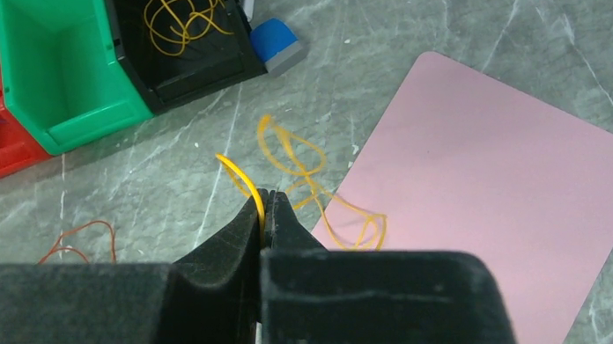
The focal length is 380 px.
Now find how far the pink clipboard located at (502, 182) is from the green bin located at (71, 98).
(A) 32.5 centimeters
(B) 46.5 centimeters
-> (B)
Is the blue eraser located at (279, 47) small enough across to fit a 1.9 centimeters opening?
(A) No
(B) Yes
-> (A)
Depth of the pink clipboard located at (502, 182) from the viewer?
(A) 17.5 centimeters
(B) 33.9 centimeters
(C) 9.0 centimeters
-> (B)
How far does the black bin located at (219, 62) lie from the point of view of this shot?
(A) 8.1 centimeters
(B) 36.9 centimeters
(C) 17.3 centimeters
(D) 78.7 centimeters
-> (B)
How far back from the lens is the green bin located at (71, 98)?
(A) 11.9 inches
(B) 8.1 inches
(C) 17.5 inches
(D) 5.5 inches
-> (C)
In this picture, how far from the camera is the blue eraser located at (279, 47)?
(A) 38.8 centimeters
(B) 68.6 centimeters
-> (A)
